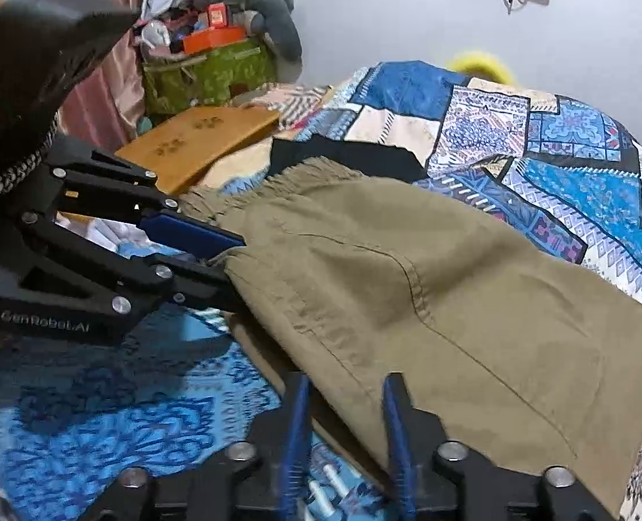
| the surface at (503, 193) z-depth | 330 millimetres |
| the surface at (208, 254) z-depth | 179 millimetres |
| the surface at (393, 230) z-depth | 211 millimetres |
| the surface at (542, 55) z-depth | 1015 millimetres |
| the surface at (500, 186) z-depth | 338 millimetres |
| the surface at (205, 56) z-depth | 1269 millimetres |
